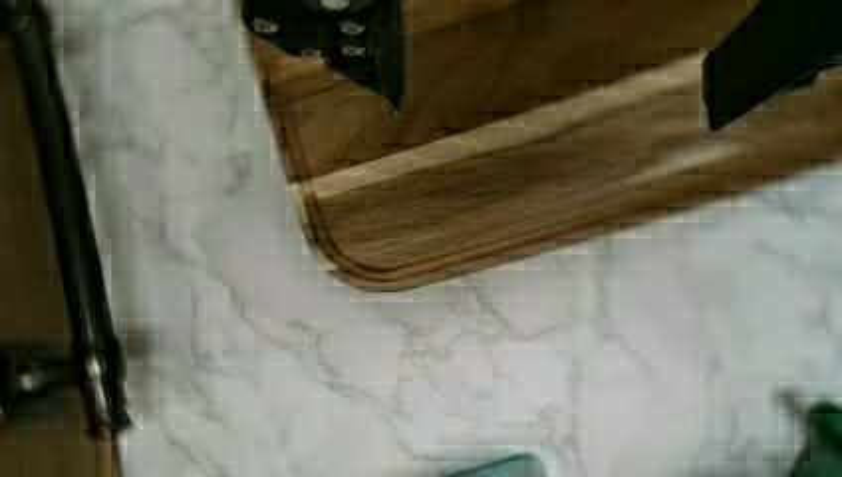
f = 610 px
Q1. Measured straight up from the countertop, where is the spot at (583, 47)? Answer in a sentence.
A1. Measured up from the countertop, the spot at (583, 47) is at 16 millimeters.

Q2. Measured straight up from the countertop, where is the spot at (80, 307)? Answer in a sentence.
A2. Measured up from the countertop, the spot at (80, 307) is at 81 millimeters.

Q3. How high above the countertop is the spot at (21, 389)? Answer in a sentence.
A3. Relative to the countertop, the height of the spot at (21, 389) is 89 millimeters.

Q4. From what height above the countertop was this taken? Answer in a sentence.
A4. The camera is 408 millimeters above the countertop.

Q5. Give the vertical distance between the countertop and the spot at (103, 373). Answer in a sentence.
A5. Relative to the countertop, the height of the spot at (103, 373) is 82 millimeters.

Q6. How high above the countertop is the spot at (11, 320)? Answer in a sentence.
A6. The spot at (11, 320) is 74 millimeters above the countertop.

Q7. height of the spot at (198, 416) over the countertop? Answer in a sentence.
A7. Measured up from the countertop, the spot at (198, 416) is at 0 millimeters.

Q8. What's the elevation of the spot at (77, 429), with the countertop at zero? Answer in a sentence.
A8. The spot at (77, 429) is 36 millimeters above the countertop.

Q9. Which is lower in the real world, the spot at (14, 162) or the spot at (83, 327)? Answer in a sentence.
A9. The one that's lower is the spot at (14, 162).

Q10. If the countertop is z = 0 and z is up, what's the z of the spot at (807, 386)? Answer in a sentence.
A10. The spot at (807, 386) is 0 millimeters above the countertop.

